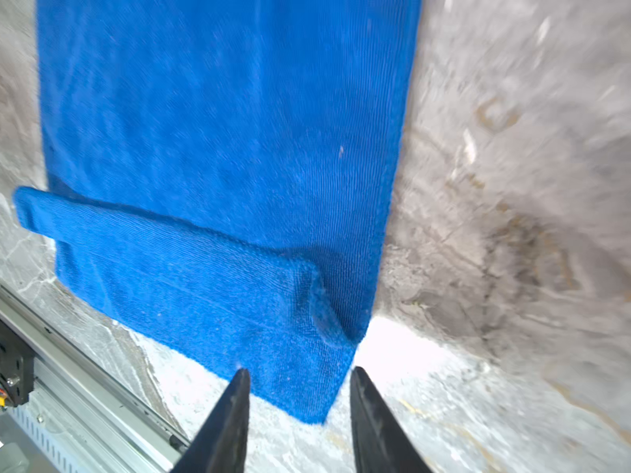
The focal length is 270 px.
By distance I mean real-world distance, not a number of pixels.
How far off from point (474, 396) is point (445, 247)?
0.065 m

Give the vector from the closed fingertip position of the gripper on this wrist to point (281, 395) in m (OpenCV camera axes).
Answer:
(-0.014, 0.039, 0.063)

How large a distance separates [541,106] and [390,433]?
0.386 feet

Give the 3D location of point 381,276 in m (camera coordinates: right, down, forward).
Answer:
(0.032, 0.019, 0.133)

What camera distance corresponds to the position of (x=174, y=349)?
0.188 m

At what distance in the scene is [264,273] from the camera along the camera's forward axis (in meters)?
0.141

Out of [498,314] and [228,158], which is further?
[228,158]

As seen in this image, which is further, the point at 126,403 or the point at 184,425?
the point at 126,403

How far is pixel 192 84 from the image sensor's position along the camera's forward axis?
14.9 centimetres

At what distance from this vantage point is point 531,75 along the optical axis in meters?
0.102

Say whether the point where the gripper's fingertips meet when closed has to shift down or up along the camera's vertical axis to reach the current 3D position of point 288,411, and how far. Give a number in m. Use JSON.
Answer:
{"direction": "down", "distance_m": 0.049}

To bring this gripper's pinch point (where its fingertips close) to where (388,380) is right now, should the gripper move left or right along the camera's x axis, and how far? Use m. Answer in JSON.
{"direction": "right", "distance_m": 0.043}

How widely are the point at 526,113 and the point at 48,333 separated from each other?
1.474ft

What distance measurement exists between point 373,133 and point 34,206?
26.3 centimetres

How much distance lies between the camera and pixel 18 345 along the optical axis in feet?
0.914

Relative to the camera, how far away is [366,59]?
0.115 metres

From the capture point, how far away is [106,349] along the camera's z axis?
0.225 meters

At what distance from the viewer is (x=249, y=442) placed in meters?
0.179

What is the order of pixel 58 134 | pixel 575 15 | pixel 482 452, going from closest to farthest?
1. pixel 575 15
2. pixel 482 452
3. pixel 58 134

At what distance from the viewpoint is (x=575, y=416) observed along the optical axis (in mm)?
114

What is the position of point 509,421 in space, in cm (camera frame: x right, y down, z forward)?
(8.5, 7.6, 12.2)

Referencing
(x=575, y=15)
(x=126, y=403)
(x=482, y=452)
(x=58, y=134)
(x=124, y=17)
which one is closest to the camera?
(x=575, y=15)

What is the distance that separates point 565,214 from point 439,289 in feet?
0.171

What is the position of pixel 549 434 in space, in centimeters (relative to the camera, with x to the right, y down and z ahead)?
(9.7, 7.7, 11.8)

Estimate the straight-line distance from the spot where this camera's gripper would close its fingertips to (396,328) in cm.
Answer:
6.0

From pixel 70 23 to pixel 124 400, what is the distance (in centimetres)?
30.2
